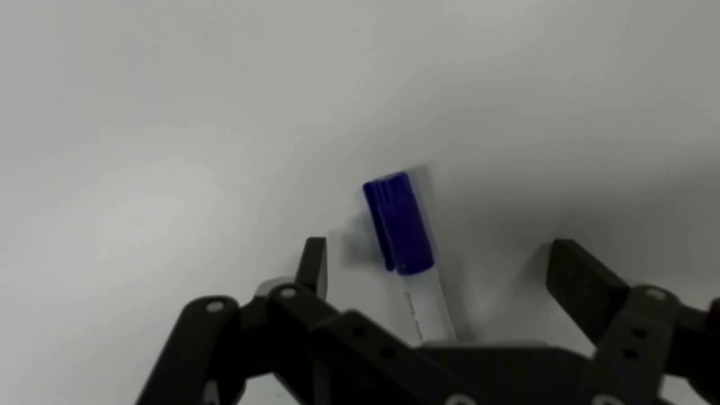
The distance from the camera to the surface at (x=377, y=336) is 9.1 cm.
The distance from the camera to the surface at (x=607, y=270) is 13.0 cm.
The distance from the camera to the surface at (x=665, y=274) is 15.3 cm.
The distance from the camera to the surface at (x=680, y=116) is 14.2 cm.
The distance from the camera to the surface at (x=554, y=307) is 16.3 cm.
